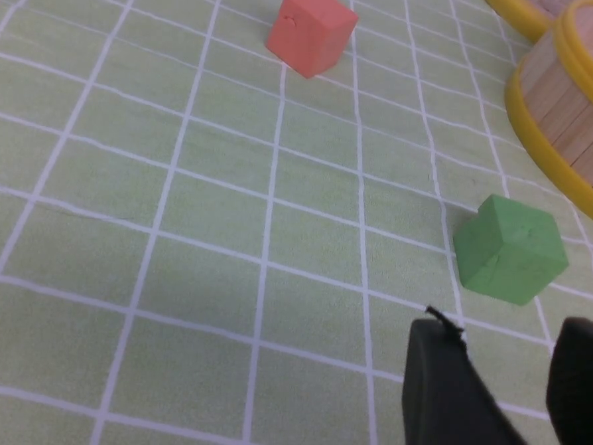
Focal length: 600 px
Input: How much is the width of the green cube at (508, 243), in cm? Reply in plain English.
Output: The green cube at (508, 243) measures 5.3 centimetres across.
